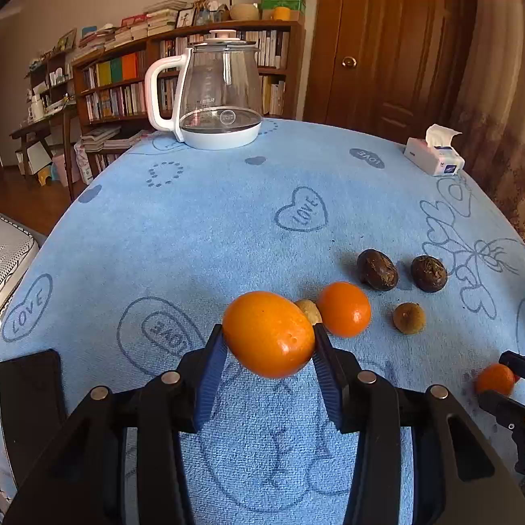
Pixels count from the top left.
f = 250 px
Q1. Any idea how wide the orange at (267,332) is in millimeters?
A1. 35mm.

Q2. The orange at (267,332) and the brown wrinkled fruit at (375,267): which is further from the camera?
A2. The brown wrinkled fruit.

